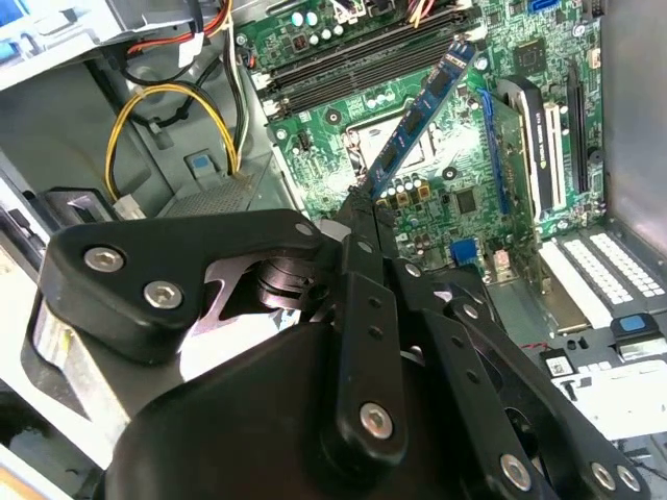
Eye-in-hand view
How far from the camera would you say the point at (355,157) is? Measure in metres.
I'd say 0.330 m.

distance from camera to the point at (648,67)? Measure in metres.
The camera is 0.252 m from the point at (648,67).

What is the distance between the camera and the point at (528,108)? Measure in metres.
Its depth is about 0.243 m.

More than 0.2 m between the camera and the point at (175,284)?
no

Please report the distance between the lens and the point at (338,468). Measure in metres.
Around 0.061 m.

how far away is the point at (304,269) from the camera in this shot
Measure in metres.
The depth is 0.112 m.

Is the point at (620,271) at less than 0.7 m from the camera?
yes

